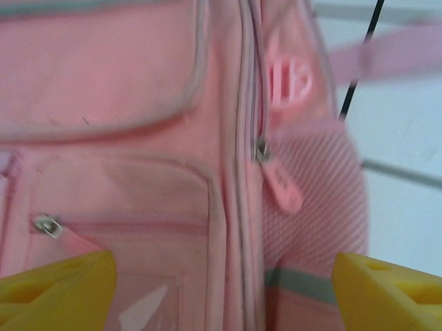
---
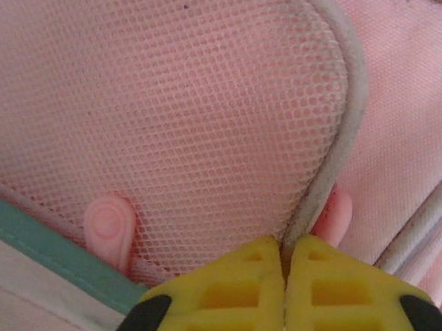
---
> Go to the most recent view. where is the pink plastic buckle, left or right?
left
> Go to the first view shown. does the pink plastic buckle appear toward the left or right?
right
